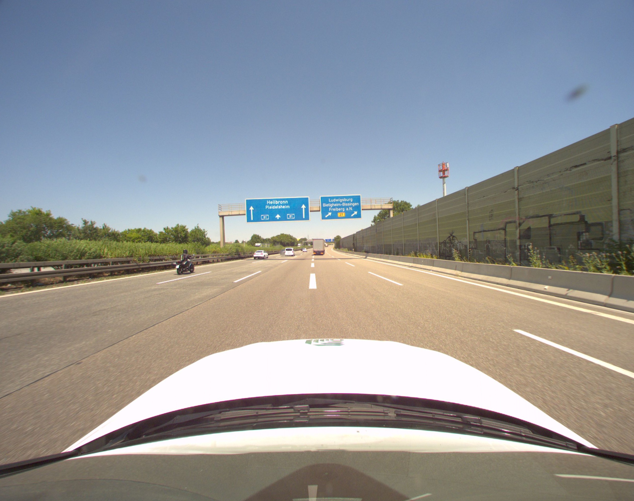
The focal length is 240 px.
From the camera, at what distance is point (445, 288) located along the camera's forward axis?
909 centimetres

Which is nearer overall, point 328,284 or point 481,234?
point 328,284

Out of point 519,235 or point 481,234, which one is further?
point 481,234

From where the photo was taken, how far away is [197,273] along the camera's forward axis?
52.8 ft

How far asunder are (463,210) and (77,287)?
70.7 ft

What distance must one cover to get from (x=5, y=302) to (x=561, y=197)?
19678 mm

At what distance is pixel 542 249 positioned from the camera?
34.5ft

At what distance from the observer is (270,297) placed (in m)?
7.62

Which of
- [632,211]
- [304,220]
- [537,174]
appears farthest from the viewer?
[304,220]

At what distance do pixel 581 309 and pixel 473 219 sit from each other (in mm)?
10480

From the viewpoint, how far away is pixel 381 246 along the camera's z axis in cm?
3700

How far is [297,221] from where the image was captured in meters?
34.4

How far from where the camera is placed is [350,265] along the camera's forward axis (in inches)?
864

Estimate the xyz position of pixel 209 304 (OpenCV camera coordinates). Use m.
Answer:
(-3.20, 1.55, 6.77)

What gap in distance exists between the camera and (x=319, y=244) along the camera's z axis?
56.5 meters

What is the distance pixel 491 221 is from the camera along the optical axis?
13.7 m

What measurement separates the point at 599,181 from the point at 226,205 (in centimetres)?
3634

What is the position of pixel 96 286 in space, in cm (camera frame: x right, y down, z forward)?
(-995, 162, 1048)

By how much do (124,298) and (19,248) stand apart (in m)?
7.22

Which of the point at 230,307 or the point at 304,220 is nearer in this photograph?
the point at 230,307

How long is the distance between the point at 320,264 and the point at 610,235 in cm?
1906

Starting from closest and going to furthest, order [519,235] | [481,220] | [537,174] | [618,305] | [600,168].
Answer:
[618,305] → [600,168] → [537,174] → [519,235] → [481,220]

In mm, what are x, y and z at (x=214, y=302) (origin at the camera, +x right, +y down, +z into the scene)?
(-3174, 1570, 7070)
